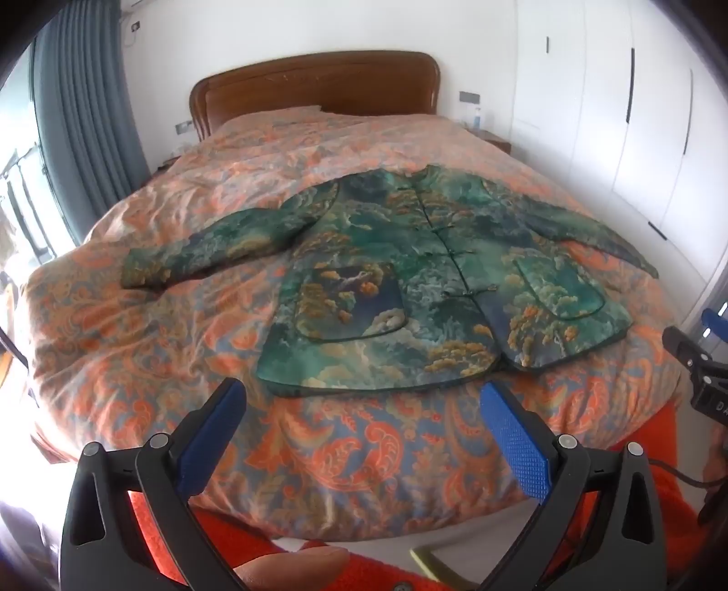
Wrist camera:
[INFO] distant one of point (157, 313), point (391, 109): point (391, 109)
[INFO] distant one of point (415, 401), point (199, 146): point (199, 146)
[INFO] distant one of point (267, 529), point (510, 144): point (510, 144)
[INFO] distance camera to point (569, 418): 24.8 centimeters
